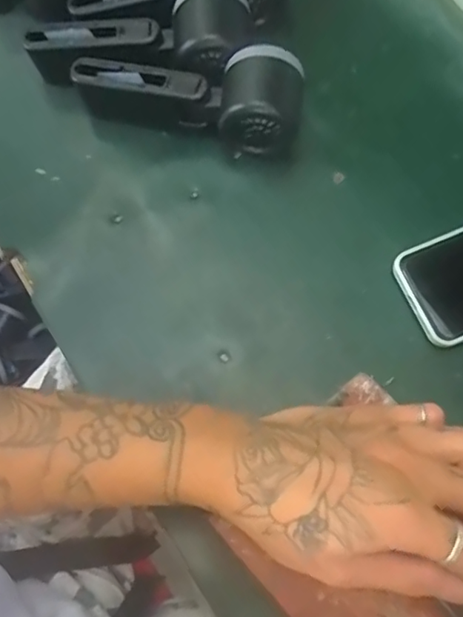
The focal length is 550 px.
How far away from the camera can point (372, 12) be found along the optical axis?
46.6 cm

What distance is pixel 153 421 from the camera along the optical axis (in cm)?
29.0

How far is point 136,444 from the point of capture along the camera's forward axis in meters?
0.280

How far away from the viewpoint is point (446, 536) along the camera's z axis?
249 mm

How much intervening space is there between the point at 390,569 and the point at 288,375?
0.149 metres

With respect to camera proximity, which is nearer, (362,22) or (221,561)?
(221,561)

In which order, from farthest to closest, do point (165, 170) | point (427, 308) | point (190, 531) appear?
1. point (165, 170)
2. point (427, 308)
3. point (190, 531)

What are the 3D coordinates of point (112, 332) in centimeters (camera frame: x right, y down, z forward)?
(-8.1, 1.6, 37.9)

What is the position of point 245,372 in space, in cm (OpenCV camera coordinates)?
(1.0, 4.5, 38.4)

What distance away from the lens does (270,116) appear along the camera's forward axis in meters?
0.387

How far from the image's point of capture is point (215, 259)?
1.321 ft

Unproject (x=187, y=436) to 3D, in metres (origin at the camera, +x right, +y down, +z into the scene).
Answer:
(-0.023, 0.066, 0.282)

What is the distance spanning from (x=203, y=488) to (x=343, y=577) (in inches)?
3.21

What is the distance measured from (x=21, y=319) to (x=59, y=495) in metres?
0.798

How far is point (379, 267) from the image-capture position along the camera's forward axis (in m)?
0.393

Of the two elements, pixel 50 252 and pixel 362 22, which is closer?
pixel 50 252

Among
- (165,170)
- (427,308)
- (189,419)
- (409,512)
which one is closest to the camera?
(409,512)

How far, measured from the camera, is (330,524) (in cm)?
25.5

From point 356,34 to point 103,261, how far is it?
0.285m

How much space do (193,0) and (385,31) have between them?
6.49 inches

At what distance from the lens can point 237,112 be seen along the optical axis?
0.385 meters

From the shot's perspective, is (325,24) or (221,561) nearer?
(221,561)

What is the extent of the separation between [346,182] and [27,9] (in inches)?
12.27
